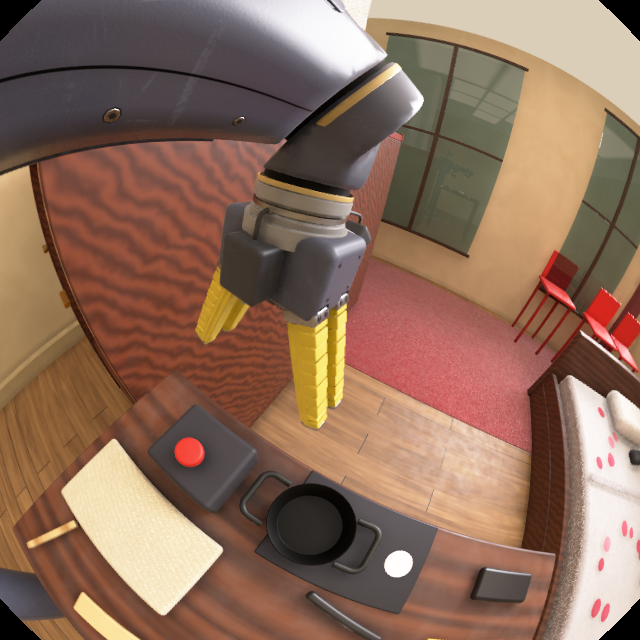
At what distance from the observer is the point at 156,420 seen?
0.335 m

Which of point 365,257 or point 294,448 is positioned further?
point 365,257

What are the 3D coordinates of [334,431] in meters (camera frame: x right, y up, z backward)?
(0.072, -0.556, -1.192)

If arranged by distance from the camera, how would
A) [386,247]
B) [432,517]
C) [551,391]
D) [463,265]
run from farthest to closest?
1. [386,247]
2. [463,265]
3. [551,391]
4. [432,517]

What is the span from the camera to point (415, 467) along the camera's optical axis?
1076mm

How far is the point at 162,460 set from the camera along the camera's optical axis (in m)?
0.252

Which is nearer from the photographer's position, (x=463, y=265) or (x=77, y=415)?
(x=77, y=415)

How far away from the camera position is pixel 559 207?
4.717ft

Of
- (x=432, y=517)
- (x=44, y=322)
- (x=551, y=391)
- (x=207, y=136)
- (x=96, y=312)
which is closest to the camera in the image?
(x=207, y=136)

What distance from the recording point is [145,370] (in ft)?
1.435

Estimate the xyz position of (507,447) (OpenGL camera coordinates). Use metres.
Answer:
(1.183, -0.805, -1.166)

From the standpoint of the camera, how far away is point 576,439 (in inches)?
31.66

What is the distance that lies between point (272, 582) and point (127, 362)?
1.440 feet

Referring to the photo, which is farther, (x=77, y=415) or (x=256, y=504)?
(x=77, y=415)

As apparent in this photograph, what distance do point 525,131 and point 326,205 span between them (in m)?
2.645

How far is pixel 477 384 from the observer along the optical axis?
153.4 centimetres

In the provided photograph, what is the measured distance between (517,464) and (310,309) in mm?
1784

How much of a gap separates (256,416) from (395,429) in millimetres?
723

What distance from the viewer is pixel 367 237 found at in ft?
0.766

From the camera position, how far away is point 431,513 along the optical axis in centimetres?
88.7

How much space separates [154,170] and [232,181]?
178 millimetres

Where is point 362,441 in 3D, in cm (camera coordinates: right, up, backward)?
(21.2, -60.7, -116.7)

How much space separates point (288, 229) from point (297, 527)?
0.341 metres
